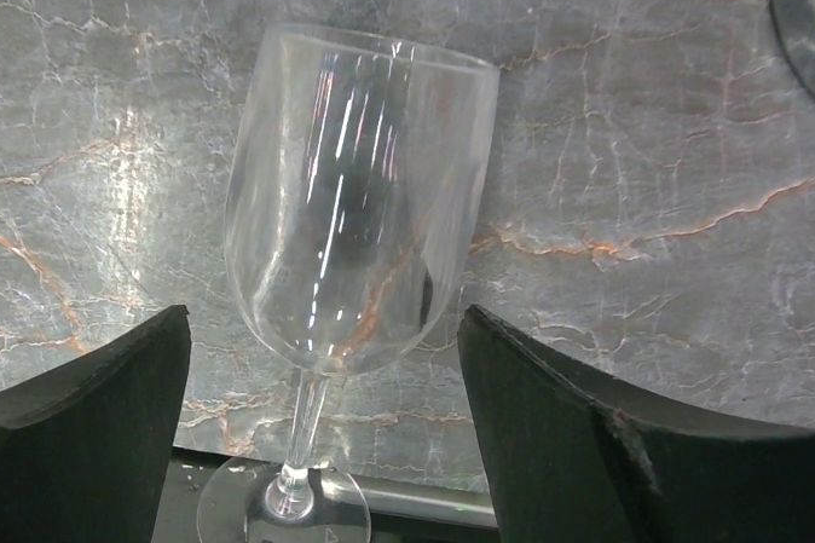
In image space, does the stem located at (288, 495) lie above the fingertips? no
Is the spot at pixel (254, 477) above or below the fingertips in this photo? below
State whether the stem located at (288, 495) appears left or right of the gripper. left
